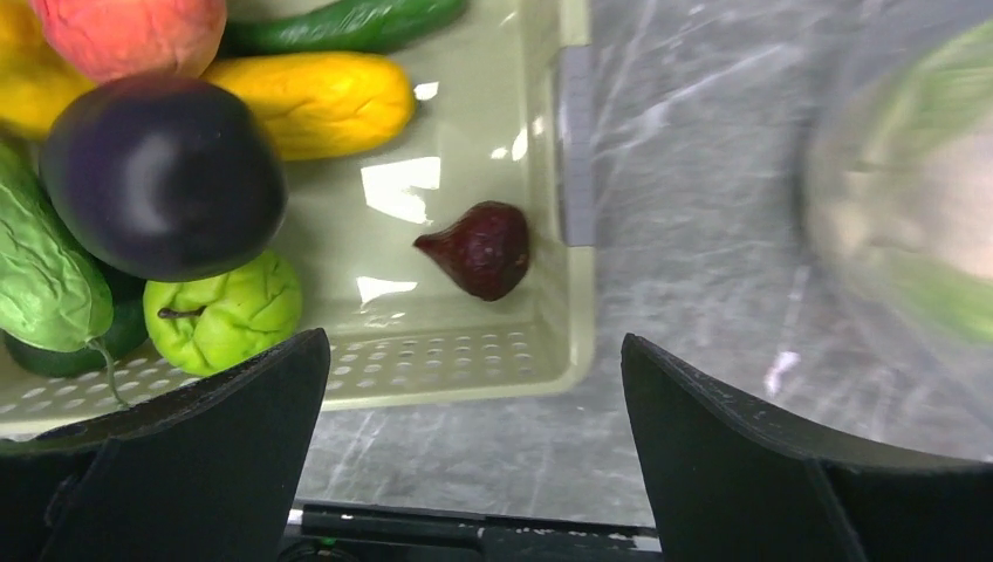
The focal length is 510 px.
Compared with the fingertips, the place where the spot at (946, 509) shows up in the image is lower.
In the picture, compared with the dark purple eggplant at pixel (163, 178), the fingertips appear lower.
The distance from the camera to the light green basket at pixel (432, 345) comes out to 27.2 cm.
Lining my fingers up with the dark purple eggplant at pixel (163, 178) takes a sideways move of 10.4 cm to the left.
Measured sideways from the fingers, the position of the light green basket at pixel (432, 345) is 2.8 cm to the left.
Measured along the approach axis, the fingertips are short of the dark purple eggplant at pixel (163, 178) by 5.0 cm.
